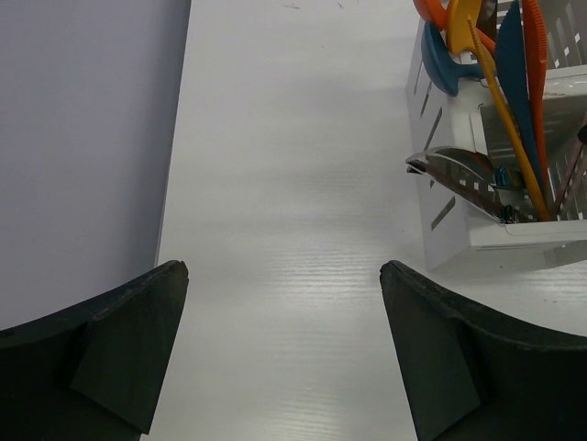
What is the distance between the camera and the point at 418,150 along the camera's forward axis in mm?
317

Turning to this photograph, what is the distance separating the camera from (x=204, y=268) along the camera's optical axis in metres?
0.35

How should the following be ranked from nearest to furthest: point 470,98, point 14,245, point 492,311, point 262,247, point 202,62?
point 492,311 → point 470,98 → point 14,245 → point 262,247 → point 202,62

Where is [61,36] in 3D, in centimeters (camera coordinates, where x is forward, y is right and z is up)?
(28.3, -18.7, 15.1)

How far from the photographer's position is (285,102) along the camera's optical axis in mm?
381

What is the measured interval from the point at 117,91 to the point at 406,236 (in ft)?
1.02

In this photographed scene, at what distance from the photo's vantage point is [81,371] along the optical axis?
0.08 m

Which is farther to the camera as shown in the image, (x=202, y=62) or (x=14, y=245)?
(x=202, y=62)

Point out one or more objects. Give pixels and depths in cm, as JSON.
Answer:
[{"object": "caddy", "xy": [459, 234], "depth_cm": 21.2}]

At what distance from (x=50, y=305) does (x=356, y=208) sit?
10.52 inches

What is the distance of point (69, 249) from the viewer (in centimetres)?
29.1

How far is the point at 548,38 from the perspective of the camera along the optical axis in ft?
0.86

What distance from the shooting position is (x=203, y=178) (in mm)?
375

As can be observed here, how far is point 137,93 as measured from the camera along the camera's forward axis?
1.235ft

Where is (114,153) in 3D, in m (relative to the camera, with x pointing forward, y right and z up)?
(0.344, -0.175, 0.069)

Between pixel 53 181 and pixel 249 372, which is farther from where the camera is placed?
pixel 249 372

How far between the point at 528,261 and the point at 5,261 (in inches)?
15.83

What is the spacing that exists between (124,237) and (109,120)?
11.3 cm
